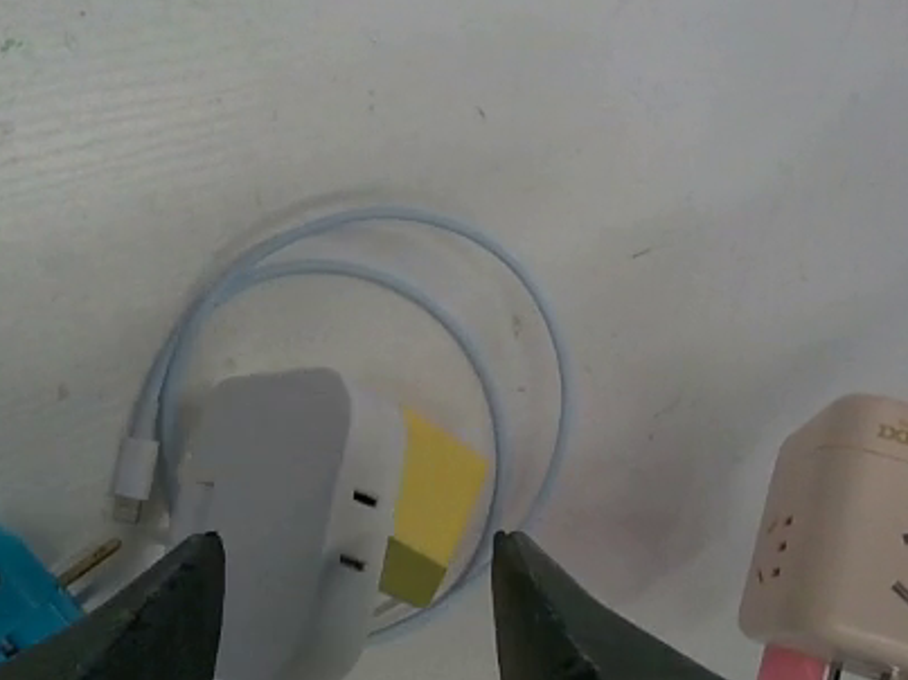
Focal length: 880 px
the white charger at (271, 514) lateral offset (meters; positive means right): -0.02
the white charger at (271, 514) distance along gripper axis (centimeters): 2
